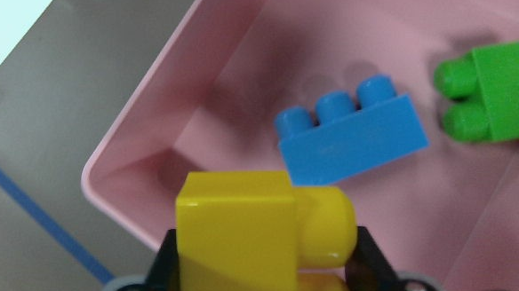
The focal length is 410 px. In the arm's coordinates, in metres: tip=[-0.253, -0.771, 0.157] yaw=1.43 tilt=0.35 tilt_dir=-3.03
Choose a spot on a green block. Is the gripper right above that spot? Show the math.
Green block: pixel (480, 81)
Spot straight below the gripper: (268, 244)
Error right in the image ≈ 0.146 m
Error up in the image ≈ 0.090 m
Image right, in the arm's axes = (cos(yaw), sin(yaw)) = (cos(1.43), sin(1.43)) = (0.140, 0.990)
Image up, in the arm's axes = (-sin(yaw), cos(yaw)) = (-0.990, 0.140)
Move = error right × image right + error up × image up = 0.146 × (0.140, 0.990) + 0.090 × (-0.990, 0.140) = (-0.069, 0.157) m
New position = tip + move = (-0.253, -0.771) + (-0.069, 0.157) = (-0.322, -0.614) m
Length of the move = √((-0.069)² + 0.157²) = 0.171 m
Lined up (within 0.02 m)? 0.171 ≥ 0.02, so no
